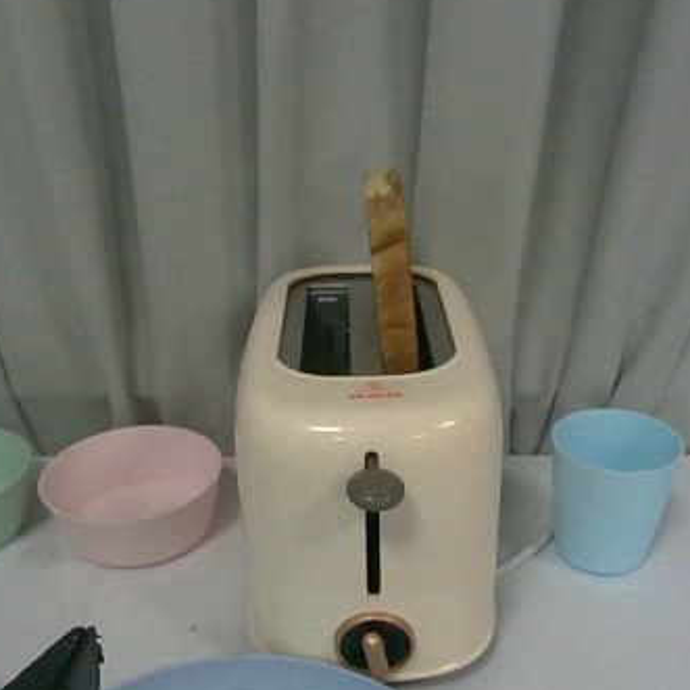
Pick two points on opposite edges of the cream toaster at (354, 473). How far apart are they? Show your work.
Physical size ≈ 12.1 cm
Endpoints: (238, 473), (501, 473)
Size in pixels = 501 - 238 = 263 px
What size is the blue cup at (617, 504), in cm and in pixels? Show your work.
Physical size ≈ 10.2 cm
Endpoints: (617, 409), (617, 574)
Size in pixels = 574 - 409 = 165 px
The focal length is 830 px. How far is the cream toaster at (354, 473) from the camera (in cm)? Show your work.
Depth = focal length · physical size / size in pixels = 830 · 12.1 / 263 = 38.2 cm
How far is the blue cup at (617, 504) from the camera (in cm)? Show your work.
Depth = focal length · physical size / size in pixels = 830 · 10.2 / 165 = 51.3 cm
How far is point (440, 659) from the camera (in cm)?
41.6
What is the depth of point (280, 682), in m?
0.41
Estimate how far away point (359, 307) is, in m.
0.48
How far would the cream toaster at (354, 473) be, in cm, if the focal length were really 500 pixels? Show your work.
Depth = focal length · physical size / size in pixels = 500 · 12.1 / 263 = 23.0 cm
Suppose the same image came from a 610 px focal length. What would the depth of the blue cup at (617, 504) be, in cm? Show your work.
Depth = focal length · physical size / size in pixels = 610 · 10.2 / 165 = 37.7 cm
